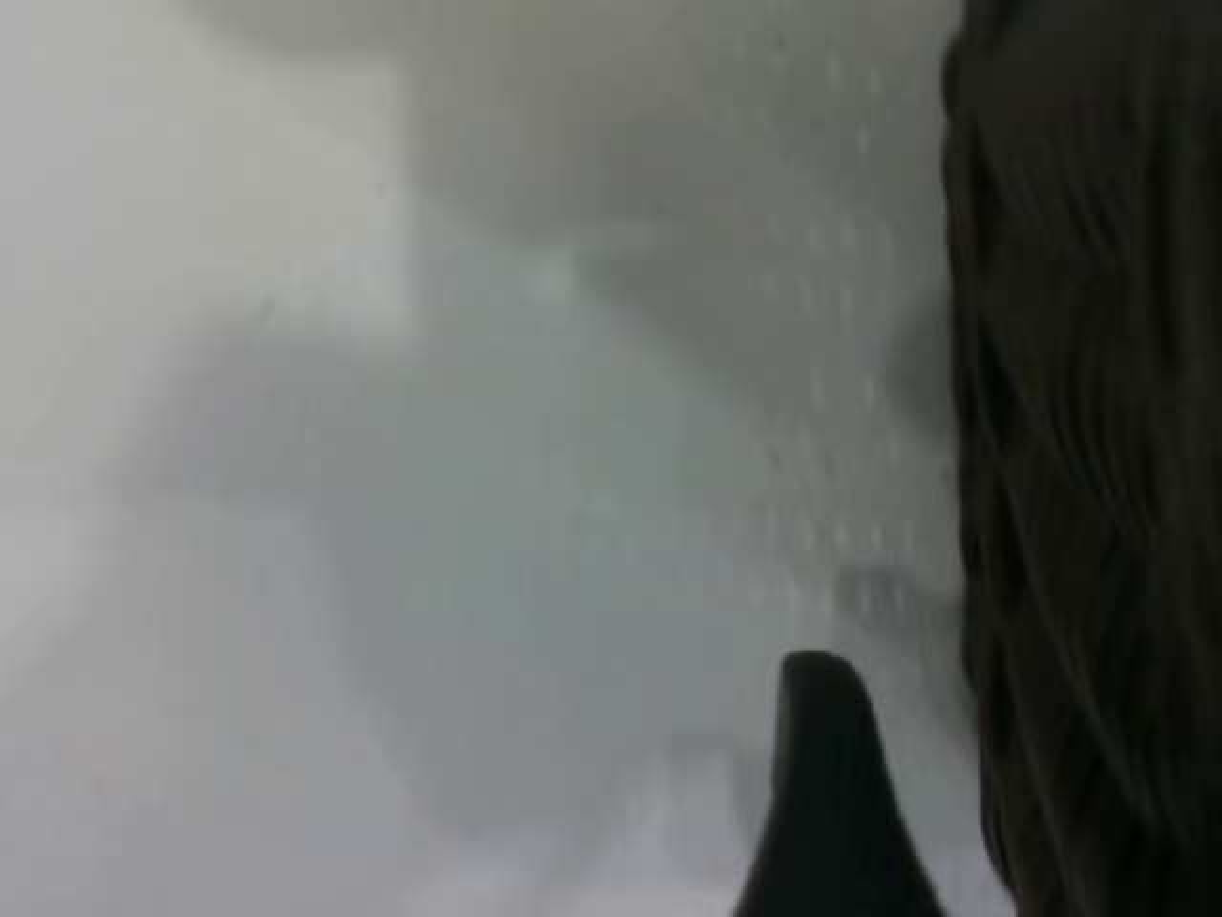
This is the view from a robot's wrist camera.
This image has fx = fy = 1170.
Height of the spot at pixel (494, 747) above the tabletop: 0 mm
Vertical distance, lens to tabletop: 167 mm
